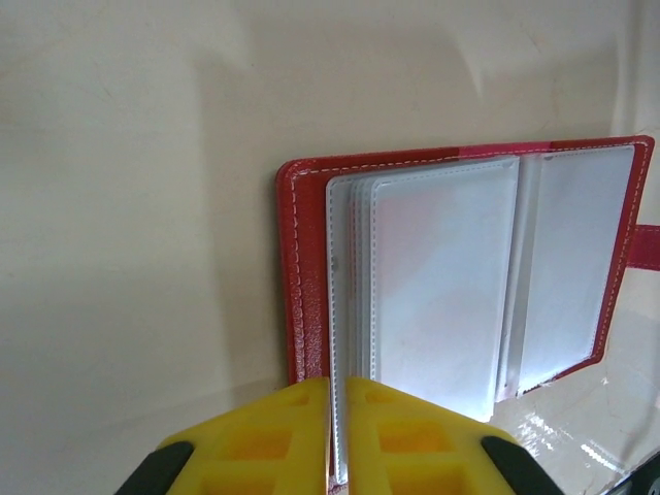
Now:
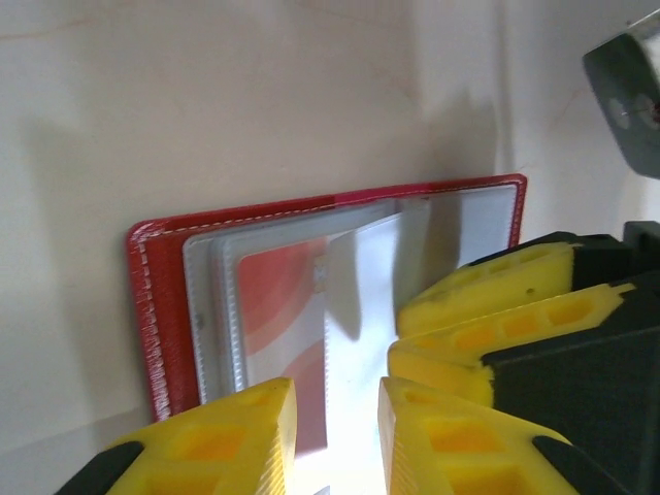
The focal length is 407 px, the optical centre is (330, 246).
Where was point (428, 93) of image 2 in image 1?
[554, 42]
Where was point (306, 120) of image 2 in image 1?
[438, 66]
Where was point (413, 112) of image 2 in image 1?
[538, 63]
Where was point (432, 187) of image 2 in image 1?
[552, 144]
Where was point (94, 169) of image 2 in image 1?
[252, 106]
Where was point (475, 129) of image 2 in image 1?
[598, 84]
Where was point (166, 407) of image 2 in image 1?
[300, 347]
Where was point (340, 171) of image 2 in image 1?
[466, 122]
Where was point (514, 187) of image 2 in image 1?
[633, 149]
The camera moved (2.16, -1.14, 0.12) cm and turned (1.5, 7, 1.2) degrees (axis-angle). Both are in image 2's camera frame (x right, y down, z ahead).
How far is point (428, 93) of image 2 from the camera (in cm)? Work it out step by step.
In image 1: (554, 42)
Lens distortion: small
Without the rotation = (554, 42) rotated by (-1.5, -7, -1.2) degrees = (487, 62)
Parallax in x = 487 - 428 = 59 px
Pixels from centre = 487 - 330 = 157 px
Depth = (focal length * move right - pixels from centre * move ahead) / parallax = (407 * 2.16 - 157 * 0.12) / 59 = (879.12 - 18.84) / 59 = 860.28 / 59 = 14.6 cm
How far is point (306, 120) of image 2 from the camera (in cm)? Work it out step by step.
In image 1: (438, 66)
Lens distortion: small
Without the rotation = (438, 66) rotated by (-1.5, -7, -1.2) degrees = (382, 81)
Parallax in x = 382 - 306 = 76 px
Pixels from centre = 382 - 330 = 52 px
Depth = (focal length * move right - pixels from centre * move ahead) / parallax = (407 * 2.16 - 52 * 0.12) / 76 = (879.12 - 6.24) / 76 = 872.88 / 76 = 11.5 cm
